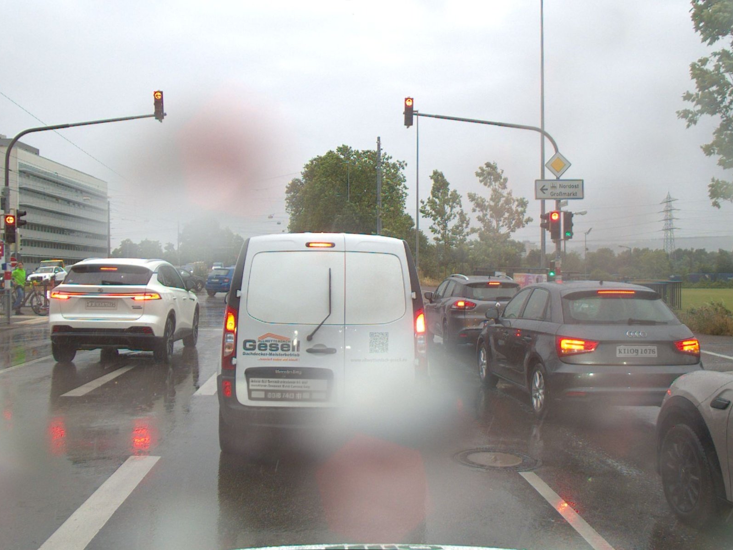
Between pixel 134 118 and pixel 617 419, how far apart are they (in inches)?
746

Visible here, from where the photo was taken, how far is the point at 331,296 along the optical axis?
5769 millimetres

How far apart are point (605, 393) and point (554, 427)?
0.60m

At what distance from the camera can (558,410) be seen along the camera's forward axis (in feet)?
24.2

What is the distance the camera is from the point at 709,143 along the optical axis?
18618mm

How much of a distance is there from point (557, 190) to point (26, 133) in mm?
16508

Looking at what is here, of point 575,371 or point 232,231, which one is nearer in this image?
point 232,231

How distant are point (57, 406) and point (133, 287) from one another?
2.06 meters

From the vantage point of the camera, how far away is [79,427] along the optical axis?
36.2ft

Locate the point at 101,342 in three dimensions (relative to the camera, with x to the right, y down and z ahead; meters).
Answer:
(-3.94, 0.96, 10.92)

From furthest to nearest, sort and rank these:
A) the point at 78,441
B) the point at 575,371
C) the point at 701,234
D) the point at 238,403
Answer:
the point at 701,234 > the point at 78,441 > the point at 575,371 > the point at 238,403

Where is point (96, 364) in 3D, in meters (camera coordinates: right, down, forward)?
(-4.08, 1.29, 11.09)

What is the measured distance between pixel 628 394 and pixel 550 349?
32.9 inches

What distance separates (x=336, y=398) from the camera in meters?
5.70

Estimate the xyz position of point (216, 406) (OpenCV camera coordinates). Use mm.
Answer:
(-1146, 962, 5645)

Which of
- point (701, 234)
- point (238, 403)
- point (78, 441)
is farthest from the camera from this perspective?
point (701, 234)

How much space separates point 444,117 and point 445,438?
18.4 metres

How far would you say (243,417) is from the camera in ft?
18.5

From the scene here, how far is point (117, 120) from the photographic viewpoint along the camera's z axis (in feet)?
74.1

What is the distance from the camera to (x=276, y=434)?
560 cm

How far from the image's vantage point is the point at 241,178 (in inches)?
226

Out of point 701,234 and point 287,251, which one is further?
point 701,234

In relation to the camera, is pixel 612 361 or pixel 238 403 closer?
pixel 238 403
